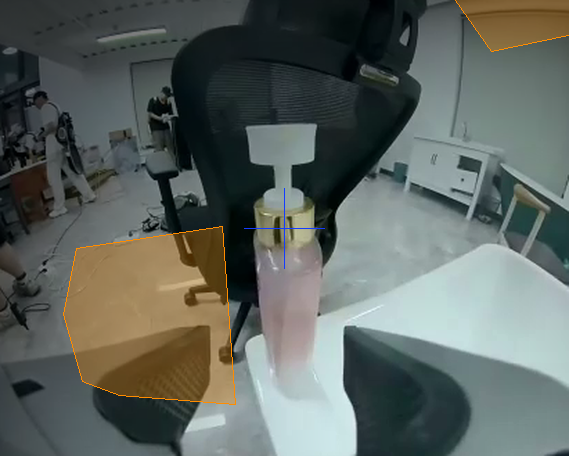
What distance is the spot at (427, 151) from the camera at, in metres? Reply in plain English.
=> The picture puts the spot at (427, 151) at a depth of 2.246 metres.
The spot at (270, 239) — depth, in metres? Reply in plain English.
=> The spot at (270, 239) sits 0.125 metres from the camera.
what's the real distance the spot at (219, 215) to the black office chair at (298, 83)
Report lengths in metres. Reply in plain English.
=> The distance separating the spot at (219, 215) and the black office chair at (298, 83) is roughly 0.271 metres.
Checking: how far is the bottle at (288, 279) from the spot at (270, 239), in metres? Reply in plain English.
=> In the real scene, the bottle at (288, 279) and the spot at (270, 239) are separated by 0.027 metres, point to point.
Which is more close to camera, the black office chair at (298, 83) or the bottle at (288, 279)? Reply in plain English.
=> Of the black office chair at (298, 83) and the bottle at (288, 279), the lower depth value goes to the bottle.
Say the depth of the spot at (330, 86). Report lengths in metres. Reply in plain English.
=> The z-distance from the camera to the spot at (330, 86) is 0.261 metres.
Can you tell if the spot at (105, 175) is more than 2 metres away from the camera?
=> Yes
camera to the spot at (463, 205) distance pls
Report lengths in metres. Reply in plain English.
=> The camera depth at the spot at (463, 205) is 2.242 metres.
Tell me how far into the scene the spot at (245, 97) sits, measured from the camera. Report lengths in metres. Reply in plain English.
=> Relative to the camera, the spot at (245, 97) sits at a depth of 0.235 metres.
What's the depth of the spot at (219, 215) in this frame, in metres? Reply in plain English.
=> In camera coordinates, the spot at (219, 215) has a depth of 0.401 metres.
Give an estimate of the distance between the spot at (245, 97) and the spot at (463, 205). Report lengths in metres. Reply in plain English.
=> The real-world distance between the spot at (245, 97) and the spot at (463, 205) is approximately 3.087 metres.
